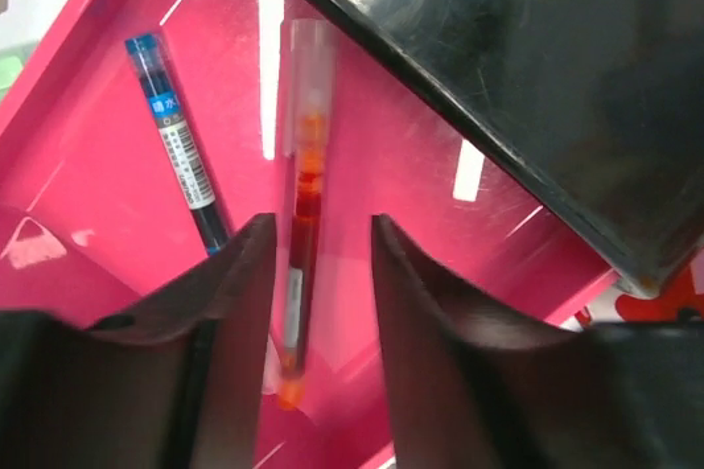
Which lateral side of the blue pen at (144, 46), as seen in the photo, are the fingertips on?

right

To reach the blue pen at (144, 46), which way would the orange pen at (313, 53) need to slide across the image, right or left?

left

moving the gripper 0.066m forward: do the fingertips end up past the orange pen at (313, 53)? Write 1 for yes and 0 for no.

1

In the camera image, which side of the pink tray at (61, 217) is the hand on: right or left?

right

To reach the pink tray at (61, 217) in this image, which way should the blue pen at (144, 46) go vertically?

down

